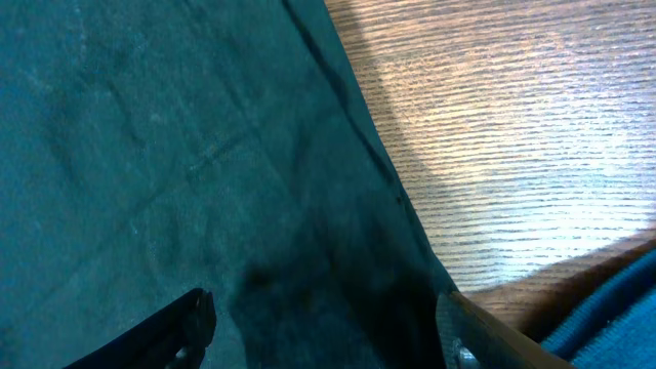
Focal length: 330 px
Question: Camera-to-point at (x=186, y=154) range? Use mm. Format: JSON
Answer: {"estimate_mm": 132}

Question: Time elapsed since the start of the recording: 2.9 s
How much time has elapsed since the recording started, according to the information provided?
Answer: 2.9 s

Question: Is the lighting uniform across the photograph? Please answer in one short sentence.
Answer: No, the lighting is uneven, with shadows falling over parts of the scene.

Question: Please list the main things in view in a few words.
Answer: Dark teal cloth, wood-grain surface, blue fabric, black gripper fingers

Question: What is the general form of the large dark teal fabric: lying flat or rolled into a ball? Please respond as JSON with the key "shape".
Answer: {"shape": "lying flat"}

